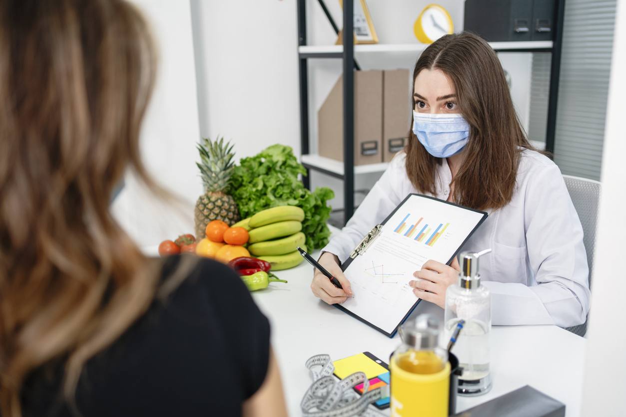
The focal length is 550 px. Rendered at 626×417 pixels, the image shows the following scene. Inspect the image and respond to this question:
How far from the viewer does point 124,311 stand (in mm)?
487

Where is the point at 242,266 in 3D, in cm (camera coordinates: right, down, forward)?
(-19, 16, 150)

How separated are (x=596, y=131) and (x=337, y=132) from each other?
141cm

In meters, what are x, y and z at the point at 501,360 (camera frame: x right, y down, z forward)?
(0.35, 0.29, 1.04)

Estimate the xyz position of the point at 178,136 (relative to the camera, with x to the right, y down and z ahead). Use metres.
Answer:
(-0.60, -0.32, 2.47)

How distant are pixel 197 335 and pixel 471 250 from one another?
3.48ft

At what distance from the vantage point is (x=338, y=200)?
10.0 ft

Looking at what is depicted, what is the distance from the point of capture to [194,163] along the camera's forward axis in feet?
8.22

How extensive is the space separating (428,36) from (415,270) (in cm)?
180

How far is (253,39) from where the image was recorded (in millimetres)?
2670

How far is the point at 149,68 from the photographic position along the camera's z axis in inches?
21.0

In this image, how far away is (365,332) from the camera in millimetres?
1167

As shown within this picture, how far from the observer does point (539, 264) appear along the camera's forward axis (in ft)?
4.43

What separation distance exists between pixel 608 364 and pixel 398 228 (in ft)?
2.47

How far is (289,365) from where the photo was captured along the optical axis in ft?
3.40

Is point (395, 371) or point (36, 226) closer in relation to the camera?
point (36, 226)

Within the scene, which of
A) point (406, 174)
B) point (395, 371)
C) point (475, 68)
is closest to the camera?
point (395, 371)

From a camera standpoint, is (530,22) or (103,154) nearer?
(103,154)

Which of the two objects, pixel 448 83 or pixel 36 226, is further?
pixel 448 83

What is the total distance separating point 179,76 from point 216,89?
0.82 ft

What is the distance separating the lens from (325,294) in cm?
129

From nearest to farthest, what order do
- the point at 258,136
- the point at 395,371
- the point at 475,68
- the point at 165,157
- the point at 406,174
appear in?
the point at 395,371
the point at 475,68
the point at 406,174
the point at 165,157
the point at 258,136

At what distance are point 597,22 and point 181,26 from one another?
2.07 meters
